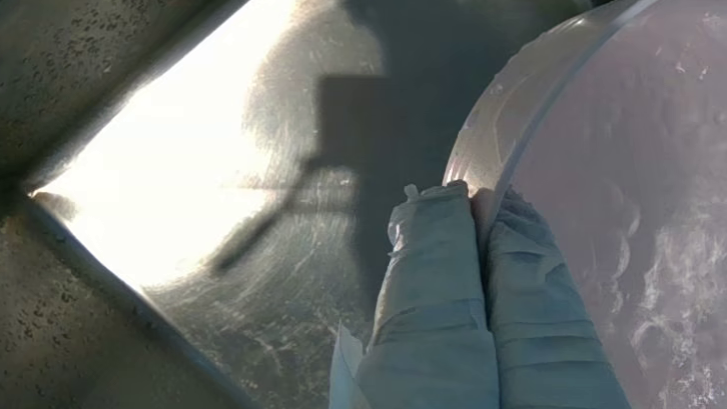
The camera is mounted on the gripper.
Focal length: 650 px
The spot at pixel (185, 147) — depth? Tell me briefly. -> From the lens, the spot at pixel (185, 147) is about 44.0 centimeters away.
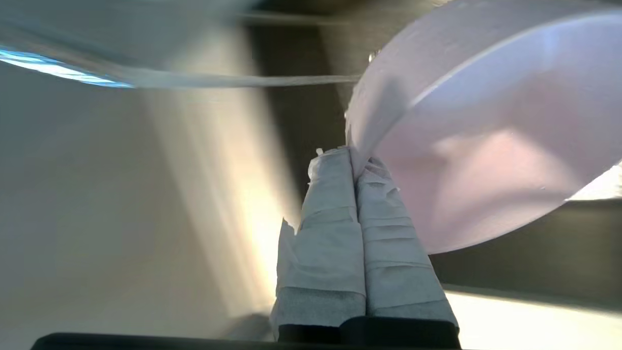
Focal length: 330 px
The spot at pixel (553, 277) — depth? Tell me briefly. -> From the lens, the spot at pixel (553, 277) is about 33.5 centimeters away.
